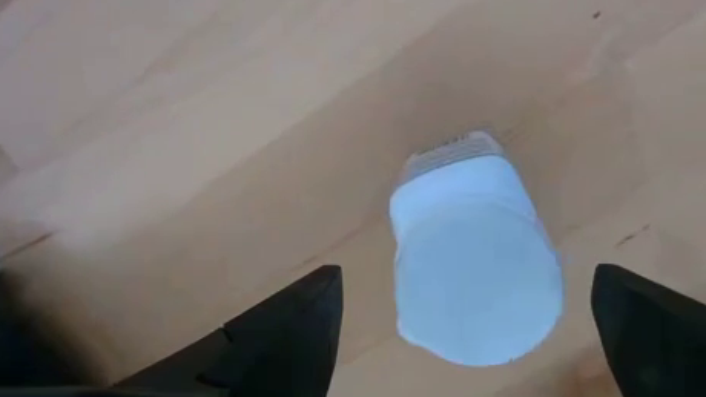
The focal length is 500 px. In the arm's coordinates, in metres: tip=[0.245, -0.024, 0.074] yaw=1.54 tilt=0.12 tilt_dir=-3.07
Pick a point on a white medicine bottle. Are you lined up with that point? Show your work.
White medicine bottle: pixel (475, 275)
Going straight down, the gripper lands at: (463, 285)
Gap right in the picture ≈ 0.002 m
Gap up in the picture ≈ 0.002 m
Picture right, in the arm's axes = (cos(yaw), sin(yaw)) = (cos(1.54), sin(1.54)) = (0.031, 1.000)
Picture up, in the arm's axes = (-sin(yaw), cos(yaw)) = (-1.000, 0.031)
Move = gap right · picture right + gap up · picture up = 0.002 · (0.031, 1.000) + 0.002 · (-1.000, 0.031) = (-0.002, 0.002) m
New position = tip + move = (0.245, -0.024) + (-0.002, 0.002) = (0.243, -0.022) m
Distance to move = √((-0.002)² + 0.002²) = 0.003 m
Lined up (within 0.02 m)? 0.003 < 0.02, so yes
